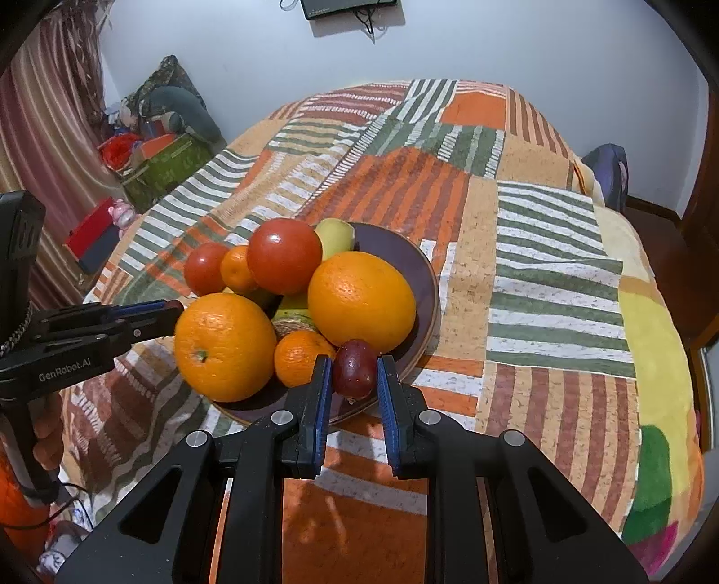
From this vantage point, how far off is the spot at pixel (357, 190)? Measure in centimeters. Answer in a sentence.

The spot at pixel (357, 190) appears at a camera distance of 30.8 cm.

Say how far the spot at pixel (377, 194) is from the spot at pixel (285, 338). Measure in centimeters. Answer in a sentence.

The distance from the spot at pixel (377, 194) to the spot at pixel (285, 338) is 20.9 cm.

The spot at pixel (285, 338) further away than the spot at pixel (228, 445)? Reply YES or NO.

YES

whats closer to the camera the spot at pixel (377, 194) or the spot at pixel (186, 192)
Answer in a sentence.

Of the spot at pixel (377, 194) and the spot at pixel (186, 192), the camera is closer to the spot at pixel (377, 194).

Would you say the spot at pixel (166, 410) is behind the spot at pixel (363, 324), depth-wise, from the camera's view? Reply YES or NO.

YES

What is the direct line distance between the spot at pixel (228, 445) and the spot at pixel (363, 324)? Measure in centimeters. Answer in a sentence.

The distance separating the spot at pixel (228, 445) and the spot at pixel (363, 324) is roughly 8.7 cm.

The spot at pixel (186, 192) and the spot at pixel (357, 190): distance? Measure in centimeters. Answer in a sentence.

Between the spot at pixel (186, 192) and the spot at pixel (357, 190), the distance is 29.5 cm.

